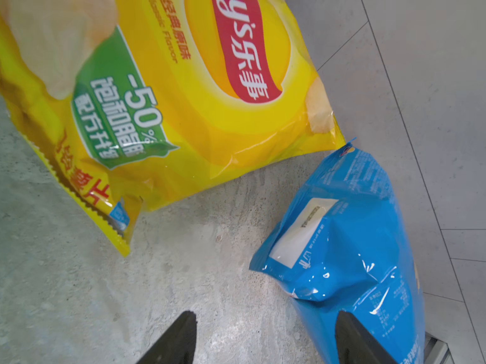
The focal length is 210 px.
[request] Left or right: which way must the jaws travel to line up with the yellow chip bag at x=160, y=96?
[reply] left
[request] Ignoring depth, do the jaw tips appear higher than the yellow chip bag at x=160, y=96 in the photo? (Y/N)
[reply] N
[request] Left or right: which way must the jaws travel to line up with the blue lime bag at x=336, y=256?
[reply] right
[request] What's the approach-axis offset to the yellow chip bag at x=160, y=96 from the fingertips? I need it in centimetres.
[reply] 5.3
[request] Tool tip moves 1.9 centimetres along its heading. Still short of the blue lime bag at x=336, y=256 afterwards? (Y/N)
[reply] Y
